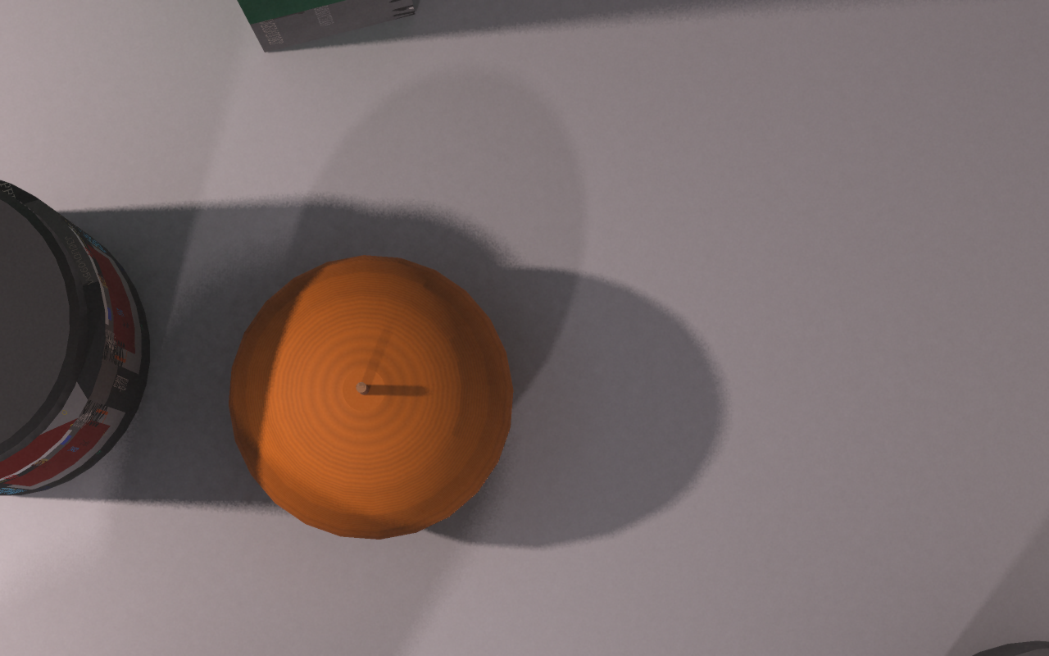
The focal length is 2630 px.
1. what depth is the spot at (417, 357) at
Tell me briefly.
Somewhere near 63.5 centimetres.
2. what depth is the spot at (111, 610) at
Tell me briefly.
Somewhere near 69.4 centimetres.
3. what depth is the spot at (312, 487) at
Tell me briefly.
Somewhere near 64.1 centimetres.
4. what depth is the spot at (461, 387) at
Tell me briefly.
Somewhere near 63.9 centimetres.
5. what depth is the spot at (461, 608) at
Tell me briefly.
Somewhere near 69.4 centimetres.
